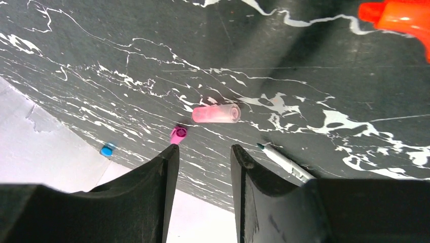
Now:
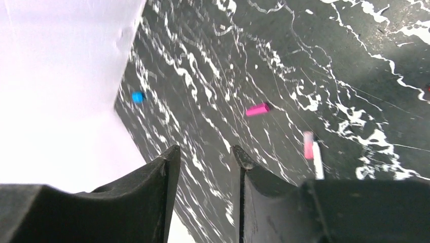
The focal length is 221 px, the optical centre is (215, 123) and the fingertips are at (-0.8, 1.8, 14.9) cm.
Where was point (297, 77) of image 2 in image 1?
[166, 87]
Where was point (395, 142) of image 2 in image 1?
[369, 118]
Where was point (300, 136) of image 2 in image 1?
[241, 144]
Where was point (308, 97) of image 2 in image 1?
[202, 104]
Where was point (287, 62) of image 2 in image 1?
[137, 75]
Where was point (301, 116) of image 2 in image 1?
[220, 125]
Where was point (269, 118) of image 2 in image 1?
[196, 137]
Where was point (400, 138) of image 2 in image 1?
[373, 110]
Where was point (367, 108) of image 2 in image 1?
[282, 88]
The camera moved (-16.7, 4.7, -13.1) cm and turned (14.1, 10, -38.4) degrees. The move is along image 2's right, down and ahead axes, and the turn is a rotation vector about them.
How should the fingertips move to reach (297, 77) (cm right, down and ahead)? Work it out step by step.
Match in image 1: (166, 87)
Lens distortion: small
Corrected for the turn = (166, 87) rotated by (-14.1, -10, 38.4) degrees = (145, 102)
Shift in x = 145 - 297 = -152 px
Pixels from centre = 145 - 215 = -70 px
Depth = (focal length · move right - pixels from centre · move ahead) / shift = (221 · (-16.7) - (-70) · (-13.1)) / (-152) = (-3690.7 - 917) / (-152) = -4607.7 / (-152) = 30.3 cm
Right of the camera ≈ 11.4 cm
Down from the camera ≈ -6.4 cm
From the fingertips = (right, down, depth) - fingertips = (11.4, -6.4, 30.3) - (-0.8, 1.8, 14.9) = (12.2, -8.2, 15.4) cm
If I closed now, would that point be between the fingertips? no
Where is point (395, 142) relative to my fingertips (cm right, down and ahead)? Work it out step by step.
Match in image 1: (369, 118)
Lens distortion: small
Corrected for the turn = (369, 118) rotated by (-14.1, -10, 38.4) degrees = (283, 251)
Shift in x = 283 - 395 = -112 px
Pixels from centre = 283 - 215 = 68 px
Depth = (focal length · move right - pixels from centre · move ahead) / shift = (221 · (-16.7) - 68 · (-13.1)) / (-112) = (-3690.7 - (-890.8)) / (-112) = -2799.9 / (-112) = 25.0 cm
Right of the camera ≈ 20.7 cm
Down from the camera ≈ 2.2 cm
From the fingertips = (right, down, depth) - fingertips = (20.7, 2.2, 25.0) - (-0.8, 1.8, 14.9) = (21.5, 0.4, 10.1) cm
If I closed now, would that point be between the fingertips? no
